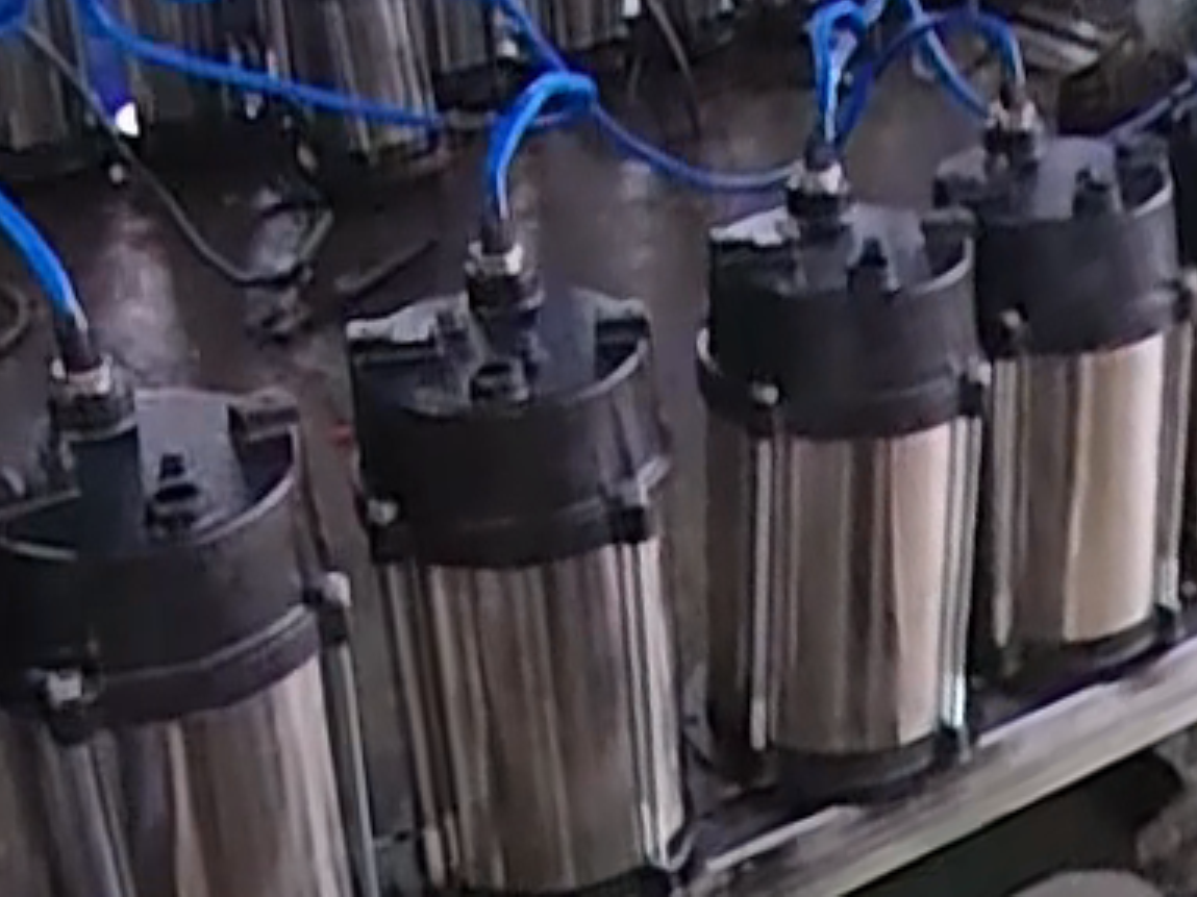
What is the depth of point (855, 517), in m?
0.80
